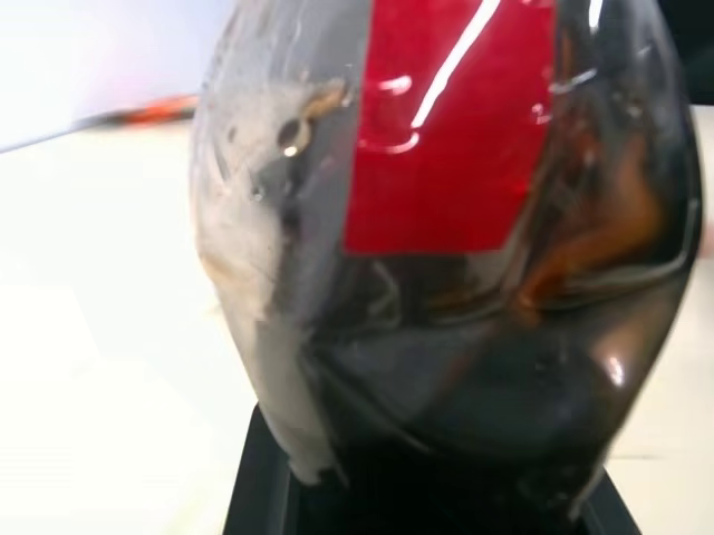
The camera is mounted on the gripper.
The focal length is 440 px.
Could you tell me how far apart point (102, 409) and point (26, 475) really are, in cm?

Taking depth into account, point (102, 409) and point (26, 475) are 3.3 cm apart.

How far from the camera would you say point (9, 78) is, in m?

From the viewpoint of this photo, point (9, 78) is 0.487 m away.

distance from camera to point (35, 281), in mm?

In camera coordinates, point (35, 281) has a depth of 269 mm.

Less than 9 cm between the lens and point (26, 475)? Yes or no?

No

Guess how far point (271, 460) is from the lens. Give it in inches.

Point (271, 460) has a depth from the camera of 2.8 in.

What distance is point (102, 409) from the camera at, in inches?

In camera coordinates, point (102, 409) has a depth of 7.3 in.

